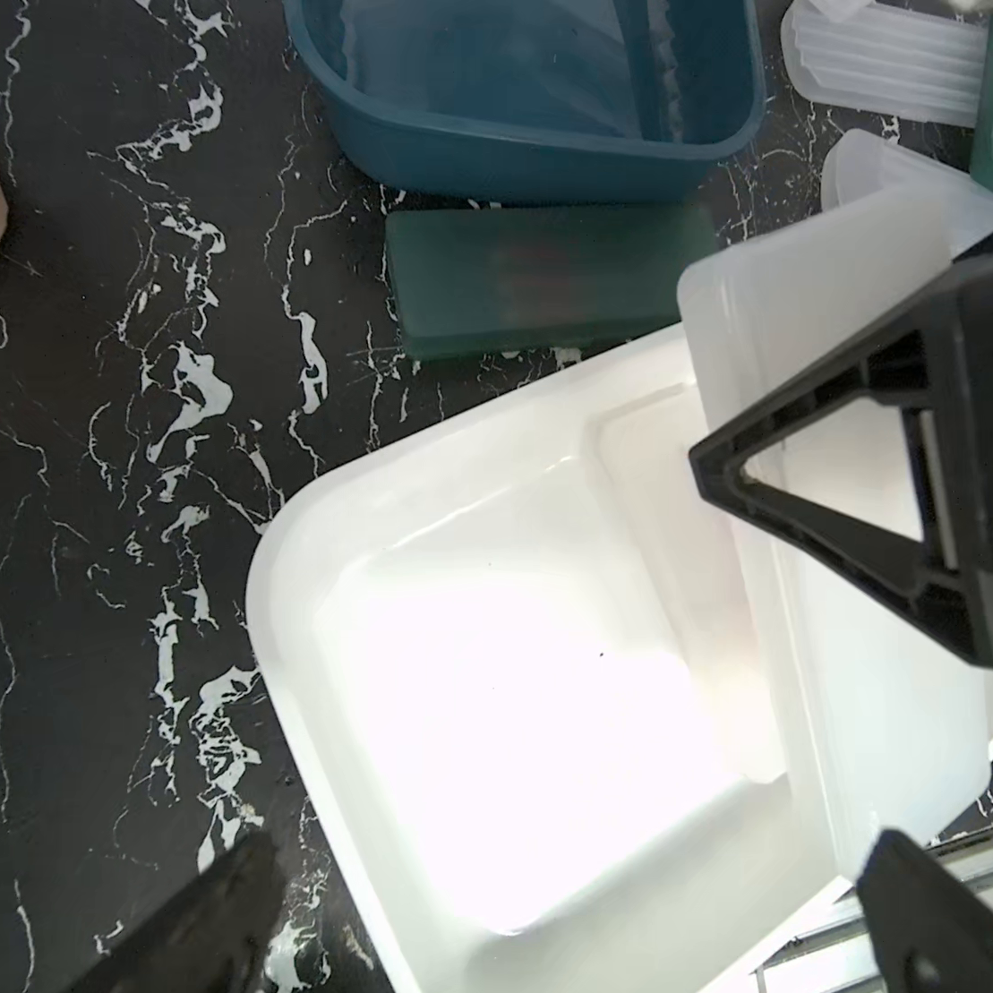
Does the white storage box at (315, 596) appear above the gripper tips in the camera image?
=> Yes.
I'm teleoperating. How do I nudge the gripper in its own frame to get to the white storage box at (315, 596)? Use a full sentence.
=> The gripper should go 0.124 metres to the left, 0.069 metres down and 0.177 metres forward.
